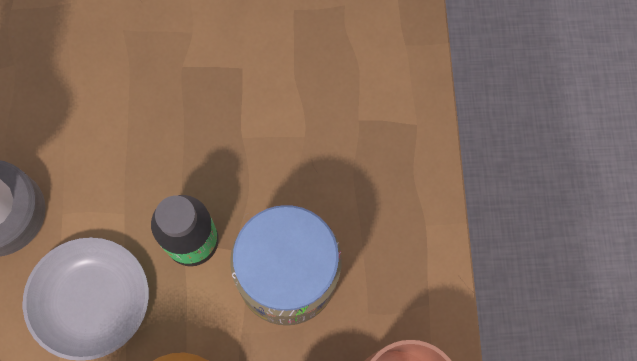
Relative to the camera, is the jar at pixel 286,264 farther off than pixel 115,161? Write 1 for yes and 0 for no.
0
How far does the camera sit from the bowl at pixel 85,299 in centimeters?
64.1 centimetres
How far away does pixel 117,269 sit from the point where this was shot in centimeters?
64.8 centimetres
How far back from the lens is the bottle at pixel 185,230 in centimeters?
56.8 centimetres
Along the viewing direction, how far away is pixel 51,261 in centimeters?
63.9 centimetres
what is distance of pixel 33,130 to the camera
I need it in centimeters.
68.7 centimetres
Would you say pixel 318,263 sits under 30 centimetres away from the camera? Write 1 for yes and 0 for no.
0
Pixel 178,239 — depth in centimeters?
58.1 centimetres
